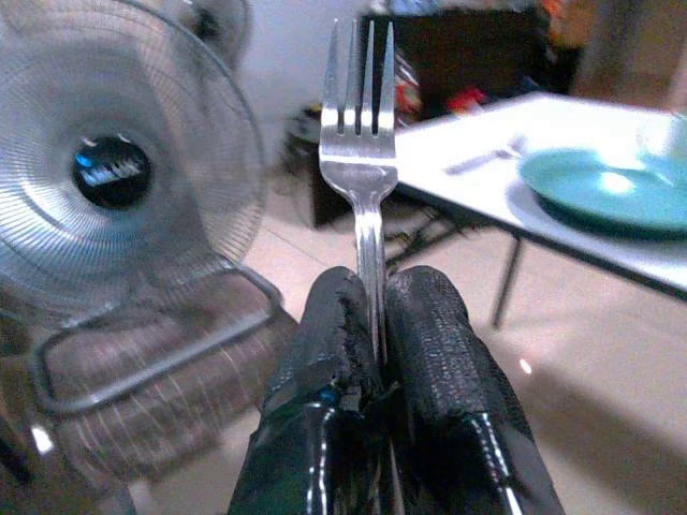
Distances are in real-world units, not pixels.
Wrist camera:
pixel 208,330 ↔ pixel 568,218 distance: 526 mm
nearest pick (pixel 177,241, pixel 568,218): Pixel 568,218
estimated depth of pixel 167,53: 570 mm
pixel 127,349 z distance from camera: 656 mm
